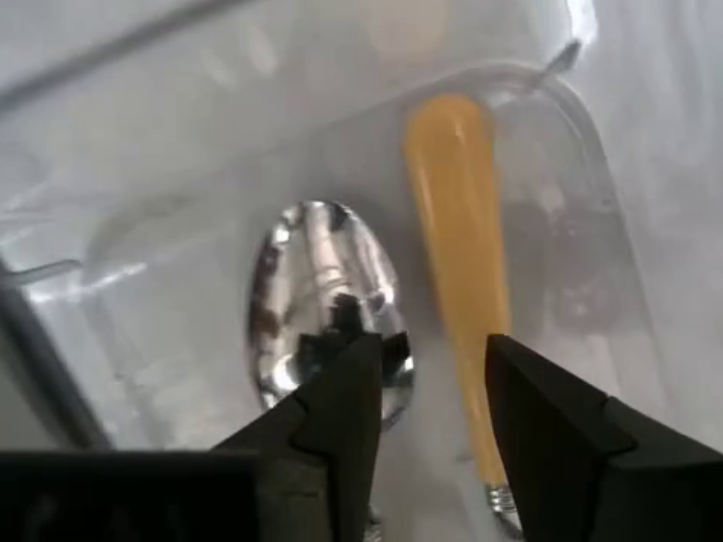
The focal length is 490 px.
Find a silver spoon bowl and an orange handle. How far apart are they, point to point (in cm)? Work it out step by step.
Silver spoon bowl: at (321, 299), depth: about 12.1 cm
Orange handle: at (456, 223), depth: about 11.6 cm
Offset across the image: about 3.7 cm
Depth offset = 12.1 - 11.6 = 0.5 cm
Straight-line distance = sqrt(offset across the image^2 + depth offset^2) = sqrt(3.7^2 + 0.5^2) = 3.7 cm
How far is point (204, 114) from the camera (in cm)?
12.8
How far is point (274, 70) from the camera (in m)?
0.124
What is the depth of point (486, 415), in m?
0.130
